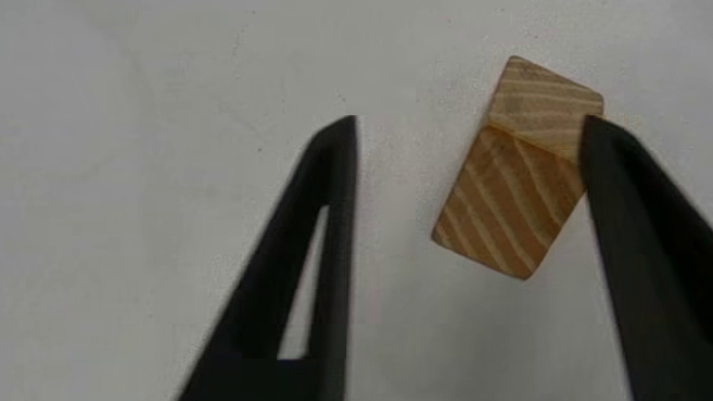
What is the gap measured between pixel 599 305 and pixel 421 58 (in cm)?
7.2

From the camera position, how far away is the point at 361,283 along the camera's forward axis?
16.3 centimetres

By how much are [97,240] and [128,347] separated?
0.083 feet

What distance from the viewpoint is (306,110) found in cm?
16.8

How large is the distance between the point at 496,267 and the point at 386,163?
1.39 inches

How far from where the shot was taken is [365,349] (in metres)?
0.161

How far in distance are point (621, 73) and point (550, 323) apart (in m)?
0.063

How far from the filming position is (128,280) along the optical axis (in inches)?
6.54

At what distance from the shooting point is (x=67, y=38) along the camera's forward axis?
0.570ft

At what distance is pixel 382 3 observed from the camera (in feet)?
0.558

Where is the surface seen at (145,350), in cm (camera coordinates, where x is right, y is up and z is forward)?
(-4.7, -3.3, 16.4)

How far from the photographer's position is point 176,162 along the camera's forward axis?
16.9cm

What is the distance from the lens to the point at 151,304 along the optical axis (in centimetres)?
16.5

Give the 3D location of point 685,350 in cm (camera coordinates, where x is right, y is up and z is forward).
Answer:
(3.7, -1.7, 7.6)

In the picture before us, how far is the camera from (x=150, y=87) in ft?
0.561

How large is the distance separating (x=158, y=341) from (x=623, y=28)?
13.3cm

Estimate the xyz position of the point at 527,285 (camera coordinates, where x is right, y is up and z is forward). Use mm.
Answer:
(40, -20, 160)

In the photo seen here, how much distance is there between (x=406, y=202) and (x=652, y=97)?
6.6 cm
